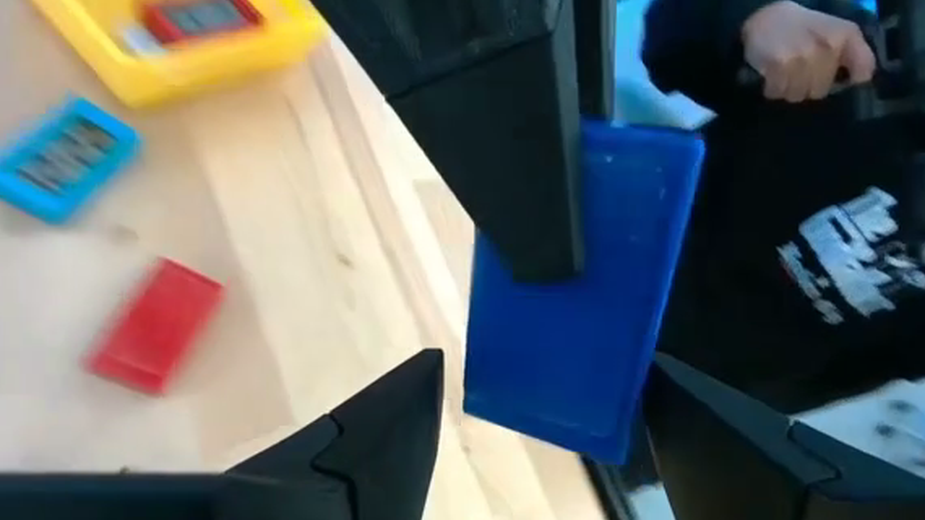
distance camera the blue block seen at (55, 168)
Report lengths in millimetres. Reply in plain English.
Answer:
The estimated depth of the blue block seen at (55, 168) from the camera is 254 millimetres.
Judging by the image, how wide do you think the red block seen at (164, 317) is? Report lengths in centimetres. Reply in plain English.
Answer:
Width-wise, the red block seen at (164, 317) comes in at 3.4 centimetres.
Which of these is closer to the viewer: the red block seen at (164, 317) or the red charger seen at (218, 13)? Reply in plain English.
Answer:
Between the red block seen at (164, 317) and the red charger seen at (218, 13), the one closer to the camera is the red block.
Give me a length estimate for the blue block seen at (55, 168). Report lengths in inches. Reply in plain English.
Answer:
Physically, the blue block seen at (55, 168) is about 2.5 inches in length.
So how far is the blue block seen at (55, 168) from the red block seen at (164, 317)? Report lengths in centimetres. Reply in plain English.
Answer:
Straight-line distance, the blue block seen at (55, 168) to the red block seen at (164, 317): 9.0 centimetres.
